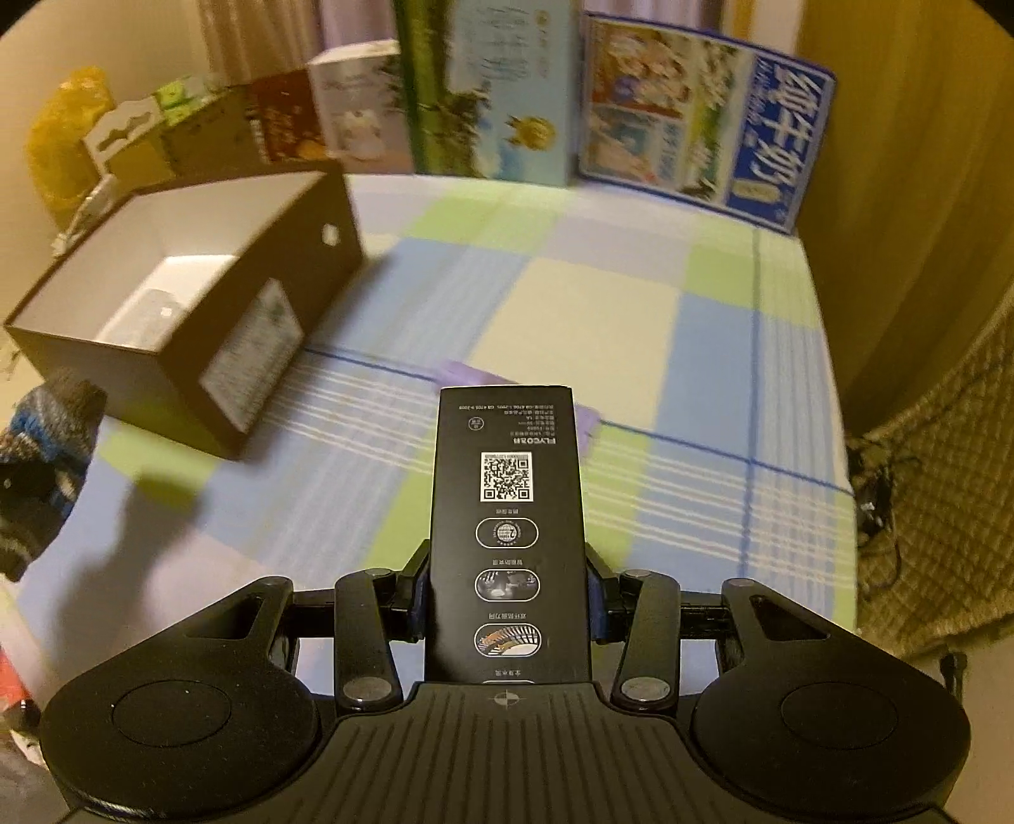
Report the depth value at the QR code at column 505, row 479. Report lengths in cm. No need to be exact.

12 centimetres

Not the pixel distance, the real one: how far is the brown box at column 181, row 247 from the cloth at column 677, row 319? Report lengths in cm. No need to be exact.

59 centimetres

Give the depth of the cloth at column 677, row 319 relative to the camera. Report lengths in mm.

386 millimetres

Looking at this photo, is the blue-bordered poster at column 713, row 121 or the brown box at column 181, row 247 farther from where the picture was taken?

the brown box

